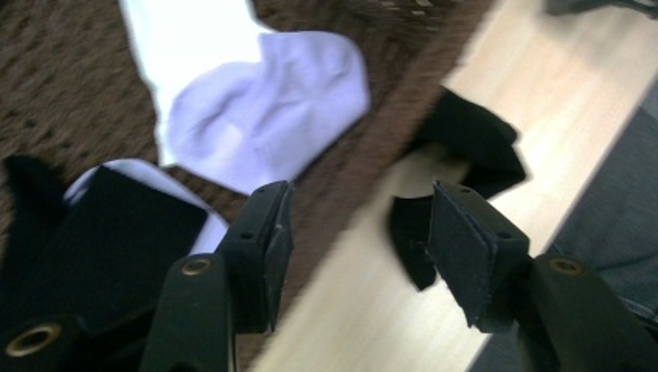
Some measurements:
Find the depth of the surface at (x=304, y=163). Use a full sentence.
In this image, the depth of the surface at (x=304, y=163) is roughly 8.5 inches.
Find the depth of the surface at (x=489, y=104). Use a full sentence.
In this image, the depth of the surface at (x=489, y=104) is roughly 10.3 inches.
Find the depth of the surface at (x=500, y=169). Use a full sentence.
In this image, the depth of the surface at (x=500, y=169) is roughly 7.9 inches.
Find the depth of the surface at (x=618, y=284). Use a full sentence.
In this image, the depth of the surface at (x=618, y=284) is roughly 15.1 inches.
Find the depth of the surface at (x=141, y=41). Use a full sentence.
In this image, the depth of the surface at (x=141, y=41) is roughly 8.8 inches.
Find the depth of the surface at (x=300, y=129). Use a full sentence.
In this image, the depth of the surface at (x=300, y=129) is roughly 8.5 inches.
